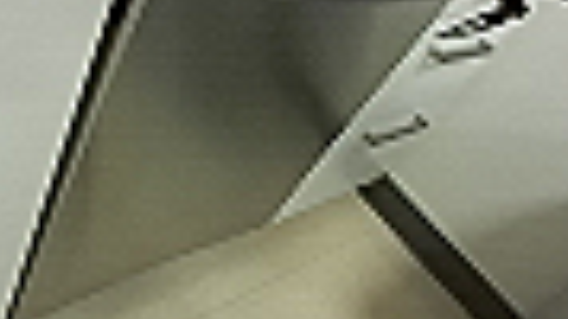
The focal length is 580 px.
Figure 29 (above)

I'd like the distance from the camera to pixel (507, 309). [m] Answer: 1.50
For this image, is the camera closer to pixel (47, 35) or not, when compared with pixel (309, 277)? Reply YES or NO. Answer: YES.
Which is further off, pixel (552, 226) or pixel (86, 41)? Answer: pixel (552, 226)
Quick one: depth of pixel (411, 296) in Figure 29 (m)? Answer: 1.54
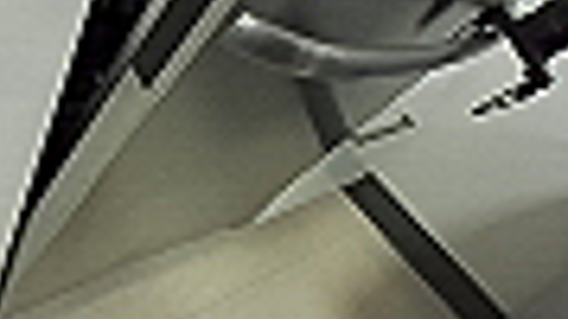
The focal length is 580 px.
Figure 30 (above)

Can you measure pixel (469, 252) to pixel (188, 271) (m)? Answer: 0.73
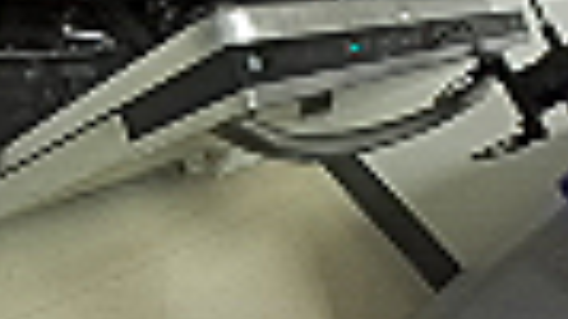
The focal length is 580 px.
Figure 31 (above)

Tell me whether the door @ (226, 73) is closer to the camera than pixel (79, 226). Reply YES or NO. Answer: YES.
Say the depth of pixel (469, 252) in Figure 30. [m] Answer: 1.52
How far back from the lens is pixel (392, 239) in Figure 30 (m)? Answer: 1.65
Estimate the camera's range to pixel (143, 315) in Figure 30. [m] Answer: 1.11
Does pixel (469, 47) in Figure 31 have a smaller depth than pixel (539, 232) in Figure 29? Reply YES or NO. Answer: YES.
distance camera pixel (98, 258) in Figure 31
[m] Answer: 1.13
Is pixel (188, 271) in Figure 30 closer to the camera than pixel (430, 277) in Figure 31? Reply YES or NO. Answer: YES.
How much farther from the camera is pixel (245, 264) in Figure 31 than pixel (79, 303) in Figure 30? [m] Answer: 0.26
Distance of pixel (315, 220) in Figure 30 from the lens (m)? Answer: 1.58
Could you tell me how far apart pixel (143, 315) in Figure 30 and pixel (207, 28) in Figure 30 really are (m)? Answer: 0.82
